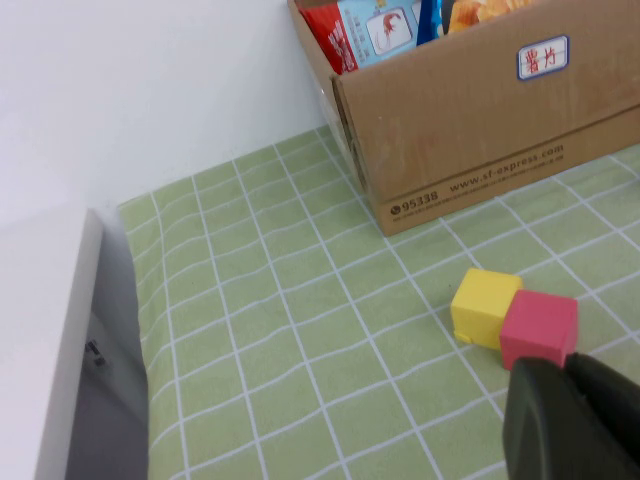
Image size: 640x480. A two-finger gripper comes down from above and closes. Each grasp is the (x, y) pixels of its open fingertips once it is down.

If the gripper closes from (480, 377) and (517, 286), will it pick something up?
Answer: Yes

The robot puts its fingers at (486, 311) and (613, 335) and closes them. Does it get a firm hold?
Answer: No

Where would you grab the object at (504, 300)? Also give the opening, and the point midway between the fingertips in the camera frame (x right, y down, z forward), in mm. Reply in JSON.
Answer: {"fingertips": [[494, 386], [536, 285]], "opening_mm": 87, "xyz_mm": [129, 55, 392]}

